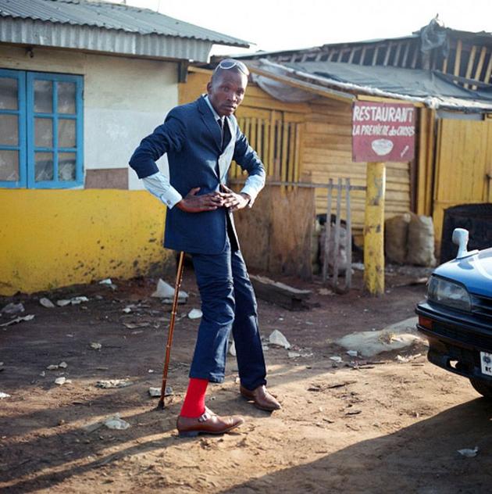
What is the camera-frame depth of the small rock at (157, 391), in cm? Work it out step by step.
Edges: (147, 392), (172, 391)
Physical size across the view ≈ 16.8 cm
Size in the image = √((172 - 147)² + (392 - 391)²) = 25 px
Focal length ≈ 760 px
Distance from the camera = focal length × physical size / size in the image = 760 × 16.8 / 25 = 510.7 cm
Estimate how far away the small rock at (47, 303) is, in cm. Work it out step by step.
Edges: (39, 299), (55, 306)
Physical size across the view ≈ 19.0 cm
Size in the image = √((55 - 39)² + (306 - 299)²) = 17 px
Distance from the camera = focal length × physical size / size in the image = 760 × 19.0 / 17 = 849.4 cm
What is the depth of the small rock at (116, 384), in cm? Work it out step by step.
Edges: (95, 384), (132, 383)
Physical size across the view ≈ 26.1 cm
Size in the image = √((132 - 95)² + (384 - 383)²) = 37 px
Distance from the camera = focal length × physical size / size in the image = 760 × 26.1 / 37 = 536.1 cm
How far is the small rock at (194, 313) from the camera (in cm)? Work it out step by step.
Edges: (187, 313), (202, 313)
Physical size across the view ≈ 15.4 cm
Size in the image = 202 - 187 = 15 px
Distance from the camera = focal length × physical size / size in the image = 760 × 15.4 / 15 = 780.3 cm
